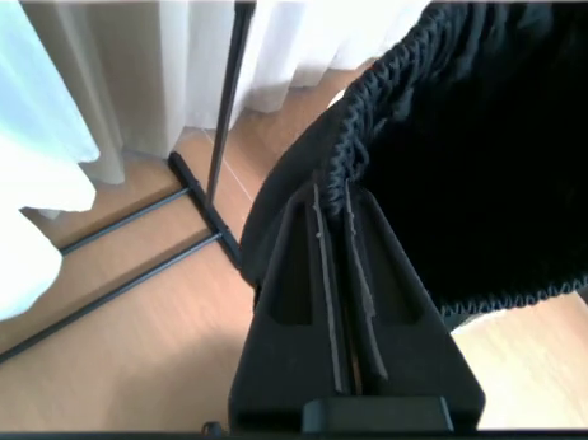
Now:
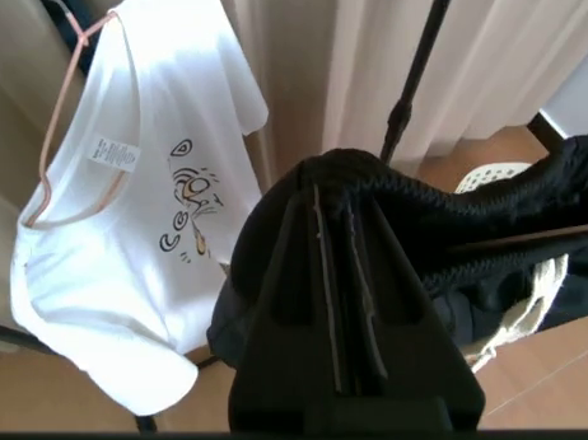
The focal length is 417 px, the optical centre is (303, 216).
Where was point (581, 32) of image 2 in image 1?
out of view
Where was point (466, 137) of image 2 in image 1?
[333, 68]
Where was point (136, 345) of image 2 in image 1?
out of view
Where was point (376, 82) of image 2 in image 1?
out of view
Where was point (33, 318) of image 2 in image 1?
out of view
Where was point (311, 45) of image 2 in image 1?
out of view
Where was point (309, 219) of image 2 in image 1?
on the gripper
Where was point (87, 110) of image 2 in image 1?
out of view
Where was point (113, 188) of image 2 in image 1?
out of view
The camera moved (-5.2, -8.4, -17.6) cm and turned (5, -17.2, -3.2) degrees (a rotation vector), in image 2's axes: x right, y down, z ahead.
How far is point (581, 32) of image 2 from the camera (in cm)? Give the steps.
Same point in image 1: out of view, so can't triangulate
Estimated depth ≈ 122.3 cm
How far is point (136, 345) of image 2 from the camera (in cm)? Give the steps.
Same point in image 1: out of view, so can't triangulate
Estimated depth ≈ 48.8 cm
